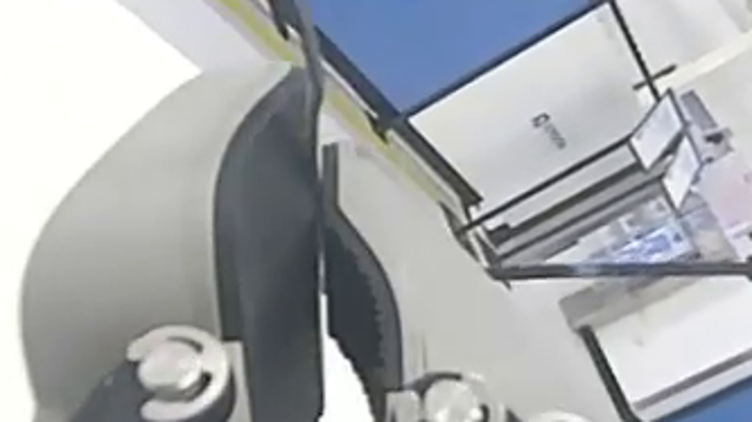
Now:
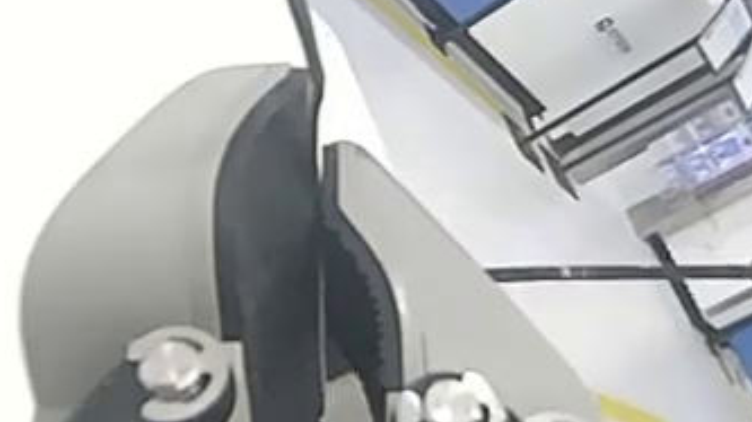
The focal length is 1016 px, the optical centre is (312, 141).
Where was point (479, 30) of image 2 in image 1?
[420, 120]
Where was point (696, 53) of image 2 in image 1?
[628, 150]
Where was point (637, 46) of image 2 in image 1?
[572, 142]
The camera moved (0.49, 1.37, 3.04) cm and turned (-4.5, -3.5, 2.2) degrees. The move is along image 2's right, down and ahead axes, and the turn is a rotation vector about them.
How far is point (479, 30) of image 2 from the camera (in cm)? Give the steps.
In image 1: (420, 120)
Lens distortion: small
Without the rotation = (420, 120) rotated by (4.5, 3.5, -2.2) degrees = (482, 34)
Parallax in y = 34 - 30 = 4 px, too small to triangulate
Estimated depth ≈ 360.3 cm
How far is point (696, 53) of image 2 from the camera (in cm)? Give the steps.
In image 1: (628, 150)
Lens distortion: small
Without the rotation = (628, 150) rotated by (4.5, 3.5, -2.2) degrees = (697, 56)
Parallax in y = 56 - 53 = 3 px, too small to triangulate
Estimated depth ≈ 373.3 cm
